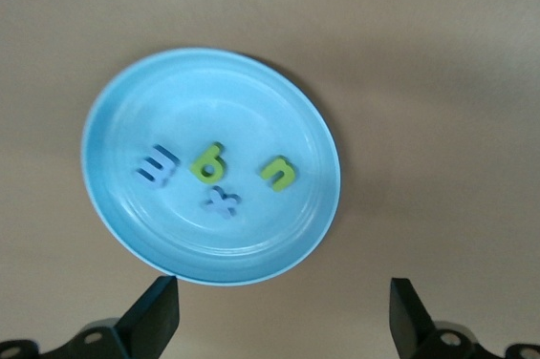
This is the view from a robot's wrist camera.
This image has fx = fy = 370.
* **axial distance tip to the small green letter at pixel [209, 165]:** 14.1 centimetres
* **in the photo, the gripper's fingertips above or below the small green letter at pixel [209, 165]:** below
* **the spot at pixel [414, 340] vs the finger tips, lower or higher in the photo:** lower
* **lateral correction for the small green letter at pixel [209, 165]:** left
